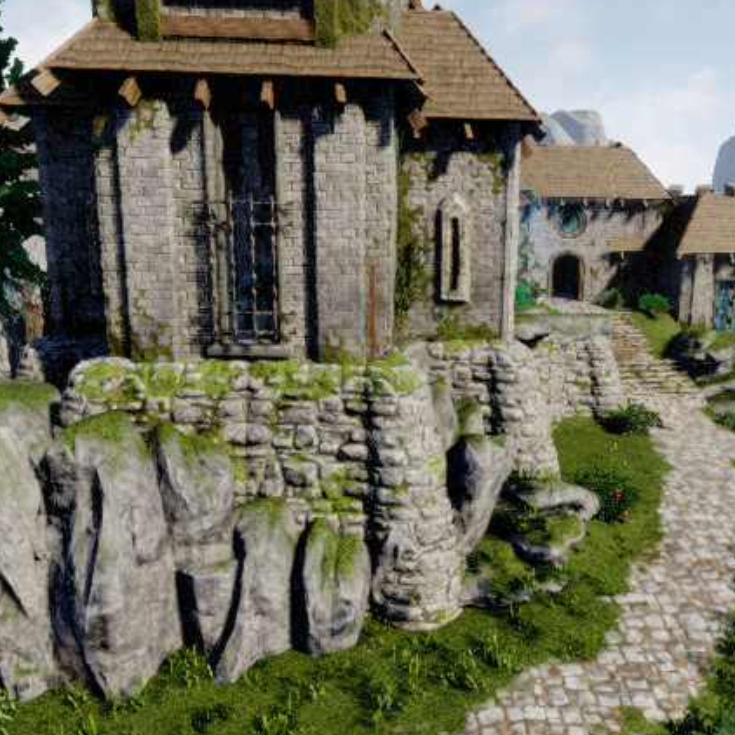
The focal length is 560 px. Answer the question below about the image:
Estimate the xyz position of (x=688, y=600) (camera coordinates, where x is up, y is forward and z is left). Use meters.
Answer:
(-4.96, 11.35, -6.90)

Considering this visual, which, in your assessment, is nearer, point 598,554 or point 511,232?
point 598,554

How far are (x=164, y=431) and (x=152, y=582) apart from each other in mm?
2775

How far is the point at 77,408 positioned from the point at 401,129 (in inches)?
382

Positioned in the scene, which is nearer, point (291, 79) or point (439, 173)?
point (291, 79)

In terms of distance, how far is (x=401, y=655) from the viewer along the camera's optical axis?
35.1ft

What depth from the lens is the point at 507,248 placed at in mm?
14245

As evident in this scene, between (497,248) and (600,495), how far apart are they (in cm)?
719

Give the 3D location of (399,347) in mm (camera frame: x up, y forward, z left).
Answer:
(515, 13721, -874)

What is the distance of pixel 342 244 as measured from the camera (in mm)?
11499

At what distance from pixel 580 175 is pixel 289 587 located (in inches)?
1118

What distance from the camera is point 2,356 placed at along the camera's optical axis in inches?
1994

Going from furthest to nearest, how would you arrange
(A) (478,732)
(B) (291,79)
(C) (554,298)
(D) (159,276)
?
(C) (554,298)
(D) (159,276)
(B) (291,79)
(A) (478,732)

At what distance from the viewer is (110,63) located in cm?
1100

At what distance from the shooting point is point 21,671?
1057 cm

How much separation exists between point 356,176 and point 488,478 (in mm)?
6876

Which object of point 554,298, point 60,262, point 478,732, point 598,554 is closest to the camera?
point 478,732

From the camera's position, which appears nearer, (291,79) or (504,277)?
(291,79)

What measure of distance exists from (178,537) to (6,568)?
2796mm

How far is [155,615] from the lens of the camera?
1088 cm

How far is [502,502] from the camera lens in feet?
45.2

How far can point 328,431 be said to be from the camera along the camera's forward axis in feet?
38.9

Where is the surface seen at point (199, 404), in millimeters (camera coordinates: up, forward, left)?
(-740, 12062, 3355)
